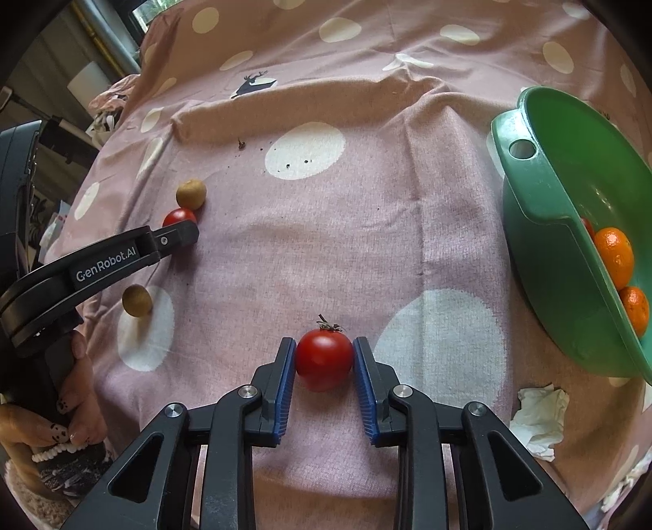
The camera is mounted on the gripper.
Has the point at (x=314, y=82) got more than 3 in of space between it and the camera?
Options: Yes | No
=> Yes
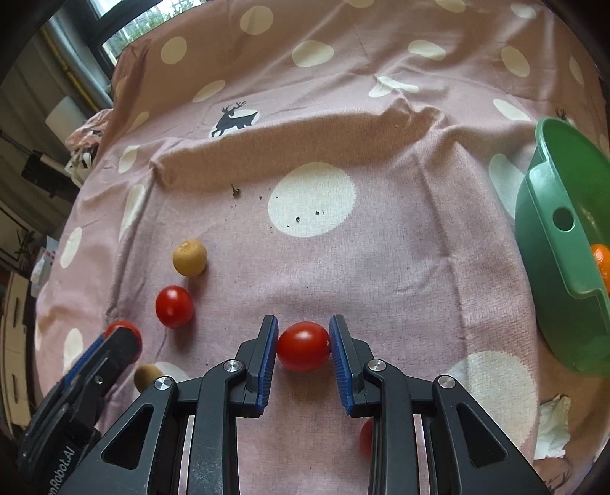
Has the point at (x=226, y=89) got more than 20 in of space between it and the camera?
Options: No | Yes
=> No
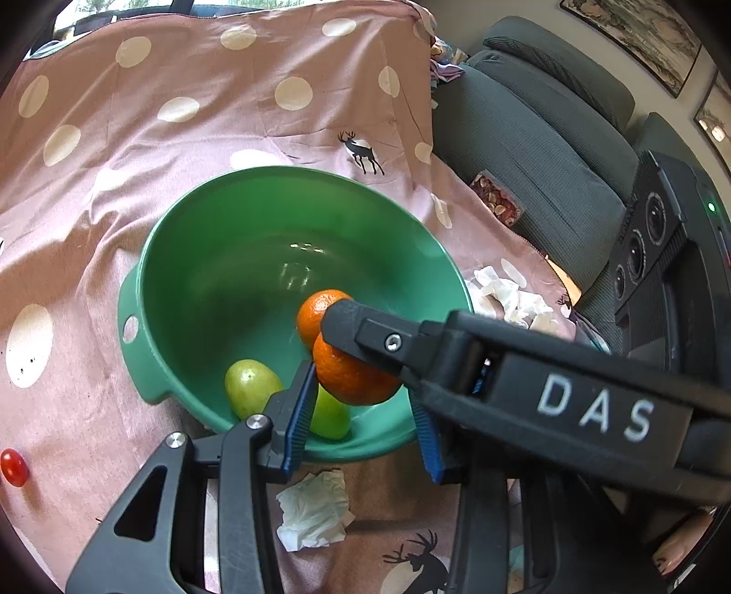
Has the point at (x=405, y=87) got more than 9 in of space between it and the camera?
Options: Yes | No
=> Yes
